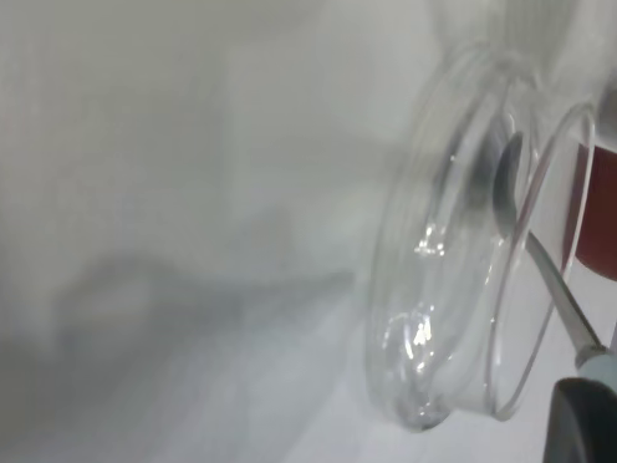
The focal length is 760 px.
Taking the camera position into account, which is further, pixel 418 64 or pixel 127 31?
pixel 418 64

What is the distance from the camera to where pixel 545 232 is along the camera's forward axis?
30.3 centimetres

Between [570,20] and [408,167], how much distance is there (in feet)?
0.386

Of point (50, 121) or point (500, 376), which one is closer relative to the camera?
point (50, 121)

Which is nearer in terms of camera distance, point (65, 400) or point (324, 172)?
point (65, 400)

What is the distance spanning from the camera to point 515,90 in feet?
0.667

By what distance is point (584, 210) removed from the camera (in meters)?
0.331

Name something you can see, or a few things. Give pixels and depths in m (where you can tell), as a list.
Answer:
- spoon (551, 280)
- lid (431, 327): 0.192 m

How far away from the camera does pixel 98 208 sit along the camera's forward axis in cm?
8.2

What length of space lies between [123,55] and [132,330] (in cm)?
3.2

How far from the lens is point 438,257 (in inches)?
7.21

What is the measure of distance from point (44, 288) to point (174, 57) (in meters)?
0.029

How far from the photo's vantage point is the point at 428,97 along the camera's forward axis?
15.4 centimetres

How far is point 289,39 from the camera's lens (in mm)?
105

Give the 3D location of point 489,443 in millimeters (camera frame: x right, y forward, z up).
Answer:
(75, 312, -88)

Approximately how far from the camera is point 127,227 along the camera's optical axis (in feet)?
0.282

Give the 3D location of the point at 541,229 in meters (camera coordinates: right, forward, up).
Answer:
(0.091, 0.295, 0.001)

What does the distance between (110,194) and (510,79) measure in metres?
0.140
